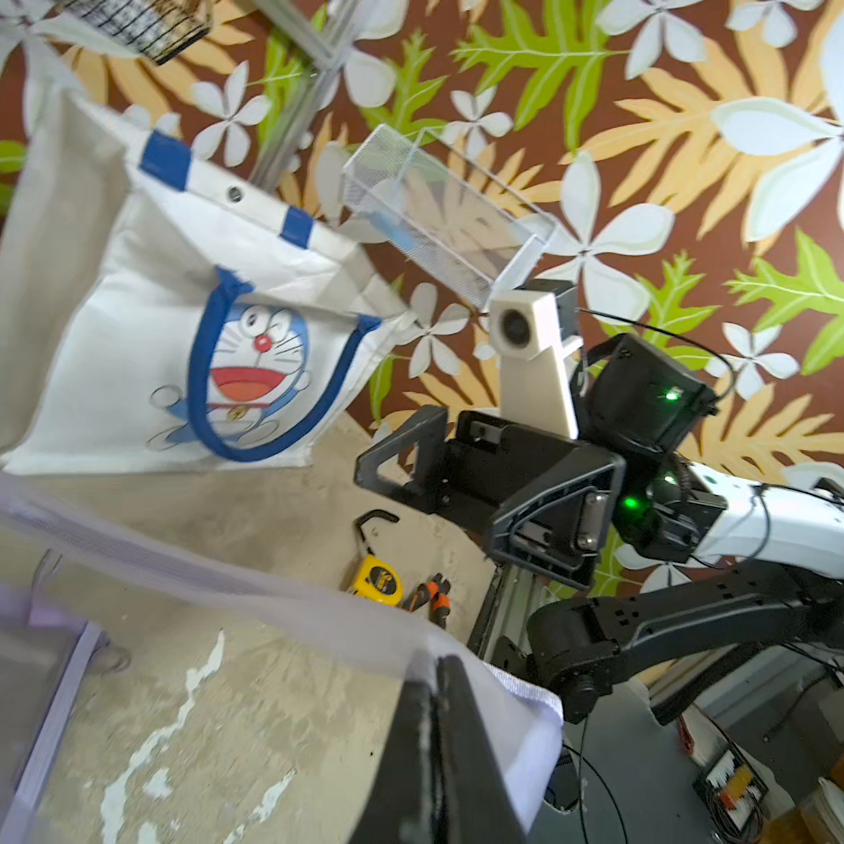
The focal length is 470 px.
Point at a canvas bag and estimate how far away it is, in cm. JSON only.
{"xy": [176, 294], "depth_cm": 34.9}
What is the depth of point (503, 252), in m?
0.725
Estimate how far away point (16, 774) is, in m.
0.253
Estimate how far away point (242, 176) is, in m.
0.801
